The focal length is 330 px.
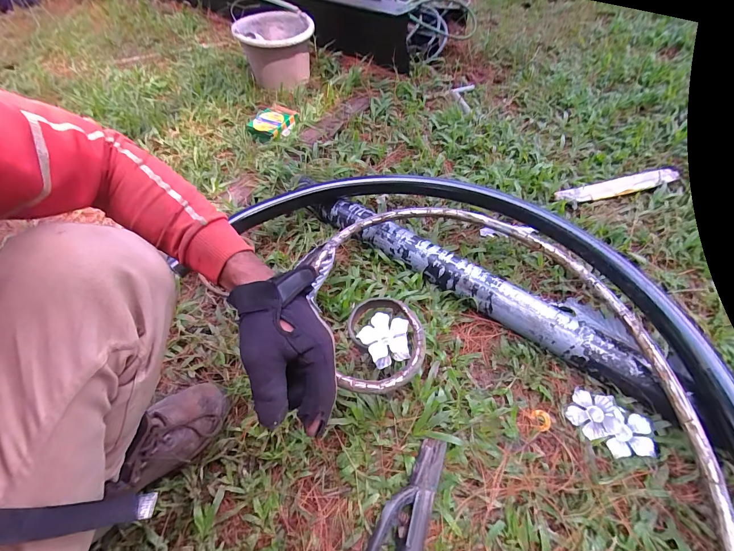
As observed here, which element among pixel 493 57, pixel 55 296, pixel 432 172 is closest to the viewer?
pixel 55 296

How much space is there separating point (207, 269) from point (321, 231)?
0.465 meters

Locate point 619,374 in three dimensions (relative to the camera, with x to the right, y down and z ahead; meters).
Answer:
(0.414, 0.161, 0.533)

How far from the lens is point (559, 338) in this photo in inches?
22.47

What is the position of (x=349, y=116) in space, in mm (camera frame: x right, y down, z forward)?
(-61, -537, 1105)

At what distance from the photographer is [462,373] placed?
0.593 m

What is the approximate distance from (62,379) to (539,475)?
59.7 centimetres

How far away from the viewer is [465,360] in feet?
1.966

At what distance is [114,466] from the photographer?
405mm

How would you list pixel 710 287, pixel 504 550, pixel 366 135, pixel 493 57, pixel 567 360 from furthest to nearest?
pixel 493 57
pixel 366 135
pixel 710 287
pixel 567 360
pixel 504 550

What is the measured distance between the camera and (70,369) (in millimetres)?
273

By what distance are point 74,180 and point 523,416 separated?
65.9cm

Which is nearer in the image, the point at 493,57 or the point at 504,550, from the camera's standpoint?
the point at 504,550

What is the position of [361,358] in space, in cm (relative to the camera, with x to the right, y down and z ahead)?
(-1.1, 15.7, 61.8)

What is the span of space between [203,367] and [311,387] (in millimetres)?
405

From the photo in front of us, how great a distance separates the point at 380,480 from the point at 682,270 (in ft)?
2.471

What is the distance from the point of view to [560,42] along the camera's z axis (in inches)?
51.74

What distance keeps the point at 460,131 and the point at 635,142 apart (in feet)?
1.588

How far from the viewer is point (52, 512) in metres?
0.291

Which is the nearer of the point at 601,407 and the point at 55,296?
the point at 55,296

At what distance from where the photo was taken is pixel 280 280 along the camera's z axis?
13.38 inches

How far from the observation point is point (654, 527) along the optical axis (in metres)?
0.451

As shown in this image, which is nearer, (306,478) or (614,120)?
(306,478)
